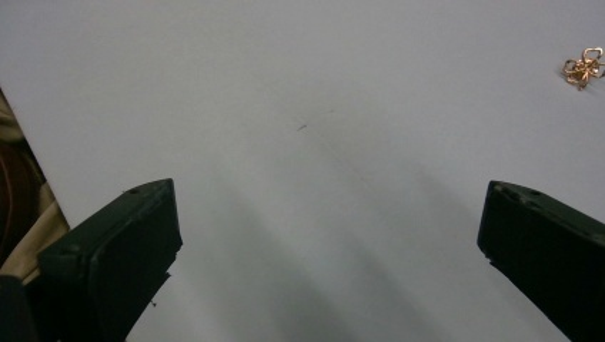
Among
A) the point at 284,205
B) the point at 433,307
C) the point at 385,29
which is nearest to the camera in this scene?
the point at 433,307

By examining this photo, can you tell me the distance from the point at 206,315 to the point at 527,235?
115 millimetres

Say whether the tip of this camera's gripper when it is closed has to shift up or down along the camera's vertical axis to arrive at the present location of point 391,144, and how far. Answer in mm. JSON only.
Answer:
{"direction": "up", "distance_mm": 20}

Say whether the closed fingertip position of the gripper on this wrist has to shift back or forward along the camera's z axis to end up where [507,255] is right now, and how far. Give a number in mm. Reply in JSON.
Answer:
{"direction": "back", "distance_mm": 30}

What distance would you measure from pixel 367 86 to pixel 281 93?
0.159ft

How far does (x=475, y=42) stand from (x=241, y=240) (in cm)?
17.8

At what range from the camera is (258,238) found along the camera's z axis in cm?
13.9

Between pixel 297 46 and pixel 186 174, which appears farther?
pixel 297 46

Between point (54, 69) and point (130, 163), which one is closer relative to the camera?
point (130, 163)

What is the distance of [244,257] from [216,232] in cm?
1.8

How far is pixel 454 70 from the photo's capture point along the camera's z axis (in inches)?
6.99

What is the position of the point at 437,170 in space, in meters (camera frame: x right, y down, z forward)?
(0.066, 0.000, 0.151)

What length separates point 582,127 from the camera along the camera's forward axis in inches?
6.23

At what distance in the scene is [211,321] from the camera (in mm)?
125

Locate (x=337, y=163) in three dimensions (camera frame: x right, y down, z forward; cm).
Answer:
(1.8, -0.4, 15.4)

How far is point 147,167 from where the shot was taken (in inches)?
6.18

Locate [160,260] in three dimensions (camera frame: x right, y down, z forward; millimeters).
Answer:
(-35, 22, 77)

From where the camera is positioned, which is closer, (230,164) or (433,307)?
(433,307)

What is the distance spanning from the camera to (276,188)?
149mm

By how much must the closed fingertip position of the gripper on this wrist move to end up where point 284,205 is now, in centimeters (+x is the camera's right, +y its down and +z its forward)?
(-1.7, 1.0, 3.3)

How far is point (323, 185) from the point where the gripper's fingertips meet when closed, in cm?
3.7

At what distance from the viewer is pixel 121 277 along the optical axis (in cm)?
6.2

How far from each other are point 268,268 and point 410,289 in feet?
0.195

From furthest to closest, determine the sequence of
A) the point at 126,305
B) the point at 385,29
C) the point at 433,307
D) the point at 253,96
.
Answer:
the point at 385,29 > the point at 253,96 > the point at 433,307 > the point at 126,305

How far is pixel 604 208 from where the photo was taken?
139 millimetres

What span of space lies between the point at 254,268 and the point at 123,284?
0.075m

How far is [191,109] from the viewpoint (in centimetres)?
17.2
